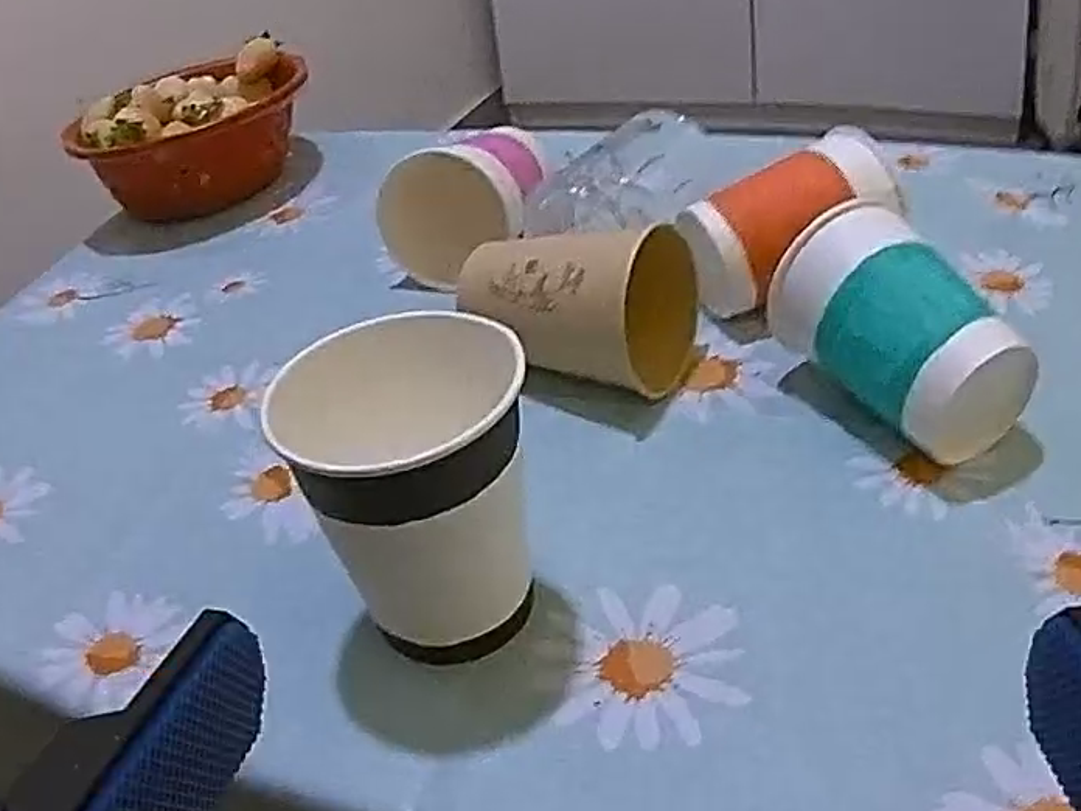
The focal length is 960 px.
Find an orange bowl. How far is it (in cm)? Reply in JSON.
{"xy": [196, 171], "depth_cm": 56.7}
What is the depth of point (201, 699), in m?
0.092
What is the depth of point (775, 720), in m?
0.260
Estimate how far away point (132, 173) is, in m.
0.553
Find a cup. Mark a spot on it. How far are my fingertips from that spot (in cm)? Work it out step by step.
Where the fingertips would meet: pixel (644, 623), depth: about 12.9 cm
Cup: pixel (395, 424), depth: about 28.1 cm
Forward = object depth - fingertip depth = 28.1 - 12.9 = 15.2 cm
Right of the fingertips: about -7.4 cm
Down from the fingertips: about -1.7 cm
Total distance = sqrt(forward^2 + right^2 + down^2) = sqrt(15.2^2 + (-7.4)^2 + (-1.7)^2) = 17.0 cm
